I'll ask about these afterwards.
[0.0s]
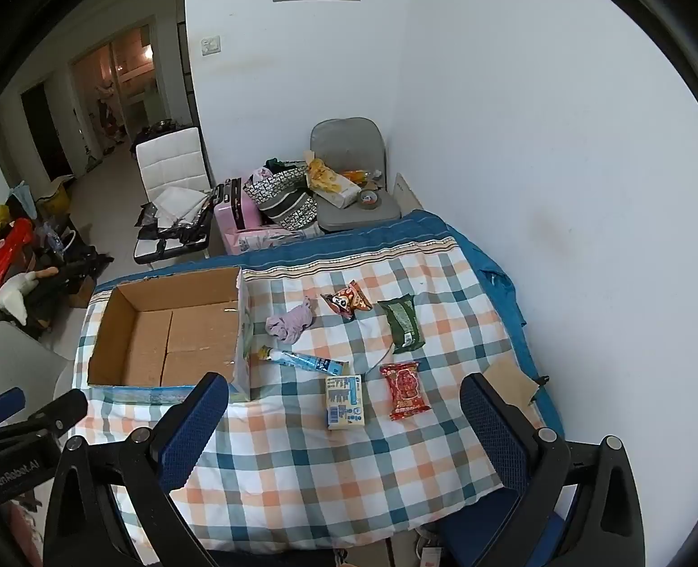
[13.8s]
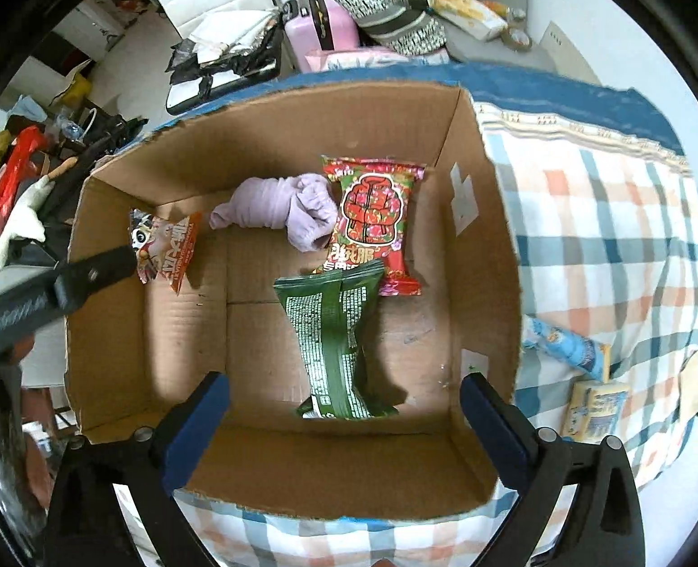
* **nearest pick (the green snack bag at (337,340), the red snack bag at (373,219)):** green snack bag
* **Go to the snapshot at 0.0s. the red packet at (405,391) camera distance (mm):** 479
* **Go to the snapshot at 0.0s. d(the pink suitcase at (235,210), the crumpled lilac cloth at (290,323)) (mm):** 908
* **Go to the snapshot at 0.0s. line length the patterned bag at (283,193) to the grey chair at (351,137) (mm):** 468
